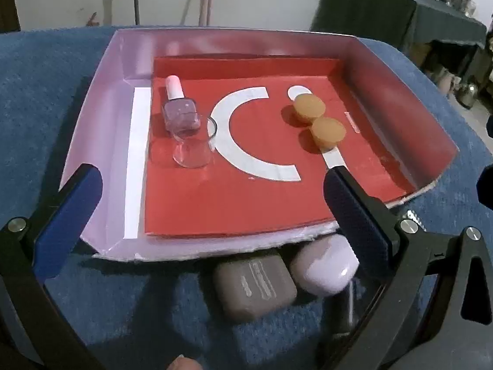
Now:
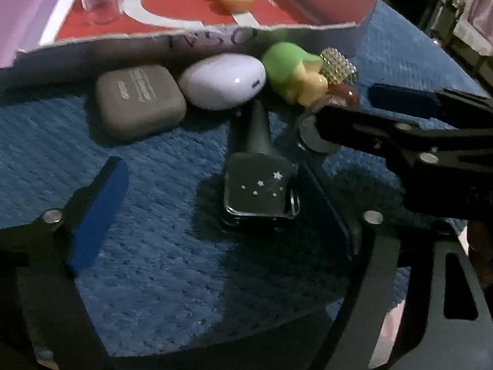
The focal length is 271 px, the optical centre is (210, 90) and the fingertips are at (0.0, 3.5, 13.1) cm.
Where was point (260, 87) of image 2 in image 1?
[355, 270]
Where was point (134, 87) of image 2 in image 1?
[255, 282]
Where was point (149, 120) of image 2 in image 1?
[267, 311]
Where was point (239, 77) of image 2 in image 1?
[344, 270]
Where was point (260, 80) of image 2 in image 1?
[356, 265]
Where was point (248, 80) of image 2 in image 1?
[350, 271]
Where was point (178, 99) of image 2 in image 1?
[292, 289]
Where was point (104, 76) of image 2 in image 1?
[223, 266]
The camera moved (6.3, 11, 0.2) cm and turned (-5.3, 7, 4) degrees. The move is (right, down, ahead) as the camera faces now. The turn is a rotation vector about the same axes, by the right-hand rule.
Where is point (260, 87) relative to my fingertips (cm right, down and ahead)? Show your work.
Same point in image 1: (355, 270)
Lens distortion: too large to triangulate
Estimated depth ≈ 15.9 cm
Right of the camera = (x - centre x) × depth / focal length = (260 - 210) × 15.9 / 271 = 2.9 cm
Down from the camera = (y - centre y) × depth / focal length = (87 - 90) × 15.9 / 271 = -0.2 cm
From the fingertips = (right, down, depth) - fingertips = (2.9, -0.2, 15.9) - (0.0, 3.5, 13.1) = (2.9, -3.7, 2.8) cm
Would the fingertips close on that exact spot? no
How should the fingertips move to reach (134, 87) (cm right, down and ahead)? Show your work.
Same point in image 1: (255, 282)
Lens distortion: too large to triangulate
Estimated depth ≈ 15.1 cm
Right of the camera ≈ -4.4 cm
Down from the camera ≈ -0.2 cm
From the fingertips = (right, down, depth) - fingertips = (-4.4, -0.2, 15.1) - (0.0, 3.5, 13.1) = (-4.4, -3.7, 2.0) cm
Would the fingertips close on that exact spot? no
